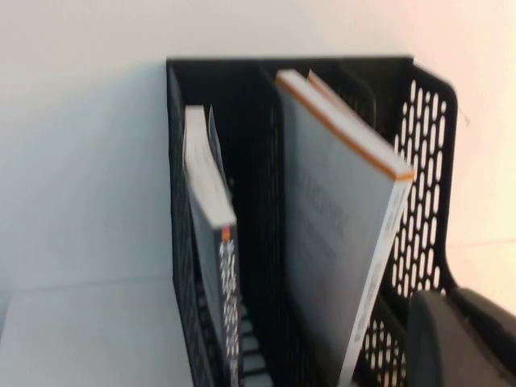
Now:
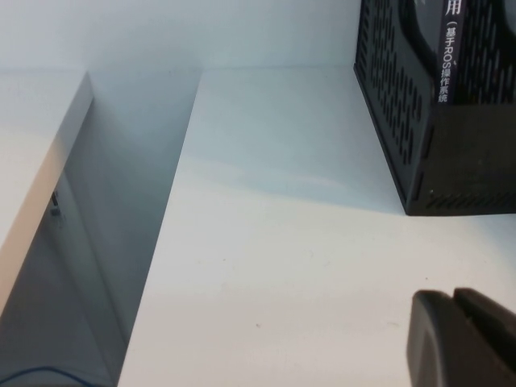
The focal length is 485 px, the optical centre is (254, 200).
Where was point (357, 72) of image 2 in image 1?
[175, 288]
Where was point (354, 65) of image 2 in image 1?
[172, 278]
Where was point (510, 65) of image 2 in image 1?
[292, 339]
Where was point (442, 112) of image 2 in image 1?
out of view
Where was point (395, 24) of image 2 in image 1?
[194, 294]
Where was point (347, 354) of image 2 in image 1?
out of view
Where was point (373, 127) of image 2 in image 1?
[188, 363]
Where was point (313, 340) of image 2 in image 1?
out of view
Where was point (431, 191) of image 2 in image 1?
out of view
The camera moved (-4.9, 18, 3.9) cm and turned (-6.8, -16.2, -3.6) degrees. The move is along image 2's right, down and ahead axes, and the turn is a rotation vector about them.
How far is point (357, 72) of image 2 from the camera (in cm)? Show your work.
Match in image 1: (175, 288)
Lens distortion: small
With the camera's turn undone = (175, 288) rotated by (6.8, 16.2, 3.6) degrees = (310, 228)
Parallax in y = 228 - 72 = 156 px
Pixels from centre = 228 - 200 = 28 px
Depth = (focal length × move down - pixels from centre × move ahead) / parallax = (485 × 18 - 28 × 3.9) / 156 = (8730 - 109.2) / 156 = 8620.8 / 156 = 55.3 cm
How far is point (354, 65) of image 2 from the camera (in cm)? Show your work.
Match in image 1: (172, 278)
Lens distortion: small
With the camera's turn undone = (172, 278) rotated by (6.8, 16.2, 3.6) degrees = (308, 218)
Parallax in y = 218 - 65 = 153 px
Pixels from centre = 218 - 200 = 18 px
Depth = (focal length × move down - pixels from centre × move ahead) / parallax = (485 × 18 - 18 × 3.9) / 153 = (8730 - 70.2) / 153 = 8659.8 / 153 = 56.6 cm
